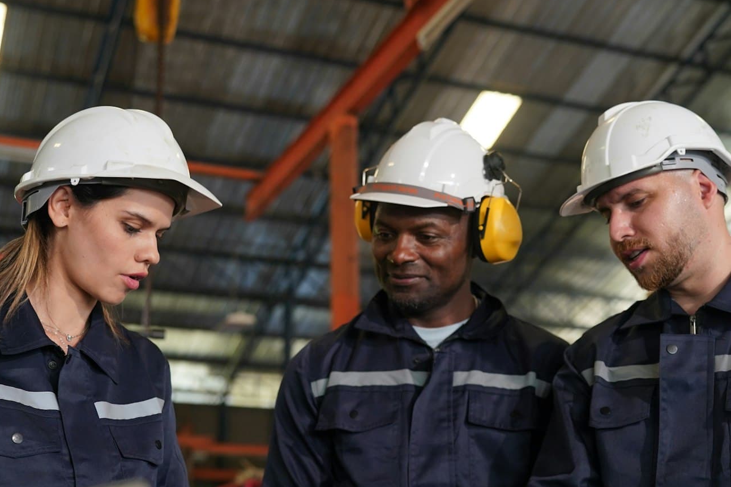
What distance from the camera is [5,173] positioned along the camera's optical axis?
52.8 ft

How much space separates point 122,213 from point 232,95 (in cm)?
1229

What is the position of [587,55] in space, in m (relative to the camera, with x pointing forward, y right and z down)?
(15.01, 3.26, -2.77)

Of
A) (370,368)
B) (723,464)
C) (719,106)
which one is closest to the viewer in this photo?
(723,464)

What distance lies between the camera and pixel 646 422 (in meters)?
2.80

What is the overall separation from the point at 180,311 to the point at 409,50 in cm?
1260

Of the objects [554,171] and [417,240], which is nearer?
[417,240]

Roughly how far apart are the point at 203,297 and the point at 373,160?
16.3 ft

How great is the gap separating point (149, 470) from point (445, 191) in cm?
148

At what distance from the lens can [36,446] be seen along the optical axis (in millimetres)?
2475

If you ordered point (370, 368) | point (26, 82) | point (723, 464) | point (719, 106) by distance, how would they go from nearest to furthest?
point (723, 464)
point (370, 368)
point (26, 82)
point (719, 106)

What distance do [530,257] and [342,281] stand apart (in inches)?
463

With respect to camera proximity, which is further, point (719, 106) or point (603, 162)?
point (719, 106)

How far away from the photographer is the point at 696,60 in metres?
16.0

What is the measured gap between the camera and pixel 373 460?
10.8 feet

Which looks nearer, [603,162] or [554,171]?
[603,162]

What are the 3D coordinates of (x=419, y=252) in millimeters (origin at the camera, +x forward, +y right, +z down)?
(3544, 187, 30)

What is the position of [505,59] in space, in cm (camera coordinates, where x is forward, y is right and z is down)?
(1477, 202, -265)

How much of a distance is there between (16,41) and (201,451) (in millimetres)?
7269

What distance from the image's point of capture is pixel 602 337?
119 inches

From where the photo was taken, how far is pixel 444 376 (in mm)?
3345

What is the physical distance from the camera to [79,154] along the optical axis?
2747 mm

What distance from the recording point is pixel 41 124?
14826mm
